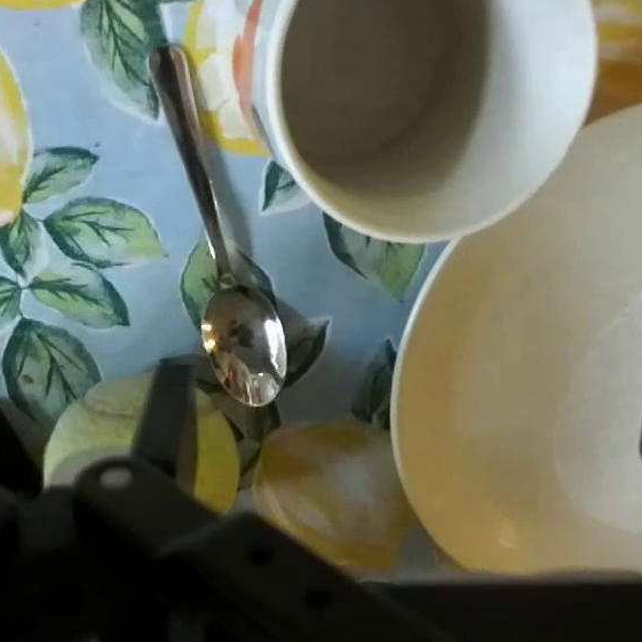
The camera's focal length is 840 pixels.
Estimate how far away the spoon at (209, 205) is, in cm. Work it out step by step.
Physical span ≈ 12.7 cm
Edge pixels: (170, 46), (260, 406)
Apparent span = √((260 - 170)² + (406 - 46)²) = 371 px
Depth = focal length · physical span / apparent span = 840 · 12.7 / 371 = 28.8 cm
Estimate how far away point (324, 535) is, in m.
0.35
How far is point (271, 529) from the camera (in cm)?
9.6
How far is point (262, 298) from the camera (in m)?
0.31
